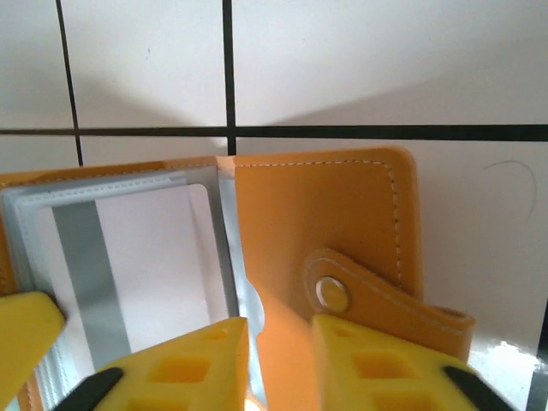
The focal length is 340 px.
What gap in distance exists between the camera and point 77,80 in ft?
0.536

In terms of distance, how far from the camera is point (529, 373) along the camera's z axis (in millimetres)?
90

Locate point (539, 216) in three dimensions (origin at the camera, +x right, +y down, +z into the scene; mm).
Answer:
(65, 2, 82)

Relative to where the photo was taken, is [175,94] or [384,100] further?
[175,94]

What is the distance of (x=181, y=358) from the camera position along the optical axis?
7.0 centimetres

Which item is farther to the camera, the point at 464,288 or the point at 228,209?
the point at 228,209

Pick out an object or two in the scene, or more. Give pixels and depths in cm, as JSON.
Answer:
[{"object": "white card", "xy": [145, 274], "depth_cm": 11.7}]

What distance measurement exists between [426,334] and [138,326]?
3.79 inches

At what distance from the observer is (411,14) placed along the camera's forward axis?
0.285ft

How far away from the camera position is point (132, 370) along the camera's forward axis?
6.3 centimetres

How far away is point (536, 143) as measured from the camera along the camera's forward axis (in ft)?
0.261

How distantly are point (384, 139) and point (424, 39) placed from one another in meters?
0.027

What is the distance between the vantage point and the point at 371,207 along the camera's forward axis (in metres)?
0.073

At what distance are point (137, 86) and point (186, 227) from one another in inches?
2.70

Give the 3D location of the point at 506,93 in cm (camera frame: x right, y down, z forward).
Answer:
(5.6, -2.8, 8.0)

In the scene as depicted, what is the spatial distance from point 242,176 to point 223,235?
0.030 meters

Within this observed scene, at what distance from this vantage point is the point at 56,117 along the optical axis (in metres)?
0.179
